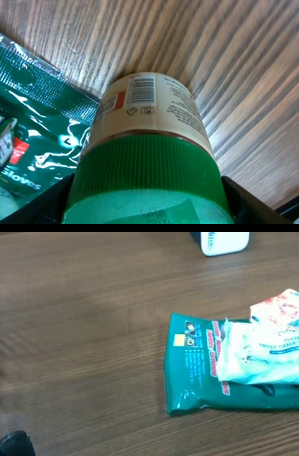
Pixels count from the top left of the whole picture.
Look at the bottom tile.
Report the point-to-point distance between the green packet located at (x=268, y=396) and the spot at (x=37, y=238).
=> ~503mm
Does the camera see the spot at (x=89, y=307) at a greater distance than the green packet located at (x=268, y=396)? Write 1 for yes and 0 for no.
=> 1
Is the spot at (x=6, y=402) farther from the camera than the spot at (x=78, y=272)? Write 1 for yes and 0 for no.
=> 0
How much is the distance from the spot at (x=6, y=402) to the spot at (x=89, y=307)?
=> ~163mm
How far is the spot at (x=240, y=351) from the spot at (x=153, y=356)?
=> ~107mm
